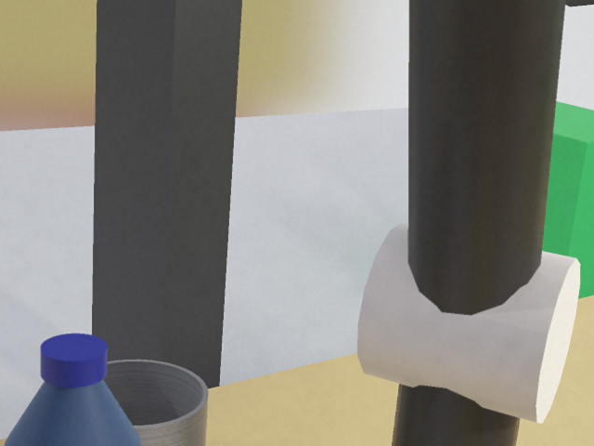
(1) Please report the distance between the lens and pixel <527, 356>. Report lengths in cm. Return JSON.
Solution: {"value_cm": 47.2}
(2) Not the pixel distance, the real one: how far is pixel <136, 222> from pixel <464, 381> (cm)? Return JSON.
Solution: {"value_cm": 152.3}
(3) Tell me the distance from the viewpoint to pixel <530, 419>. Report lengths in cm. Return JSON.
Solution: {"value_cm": 49.5}
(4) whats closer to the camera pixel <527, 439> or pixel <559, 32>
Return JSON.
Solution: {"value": "pixel <559, 32>"}
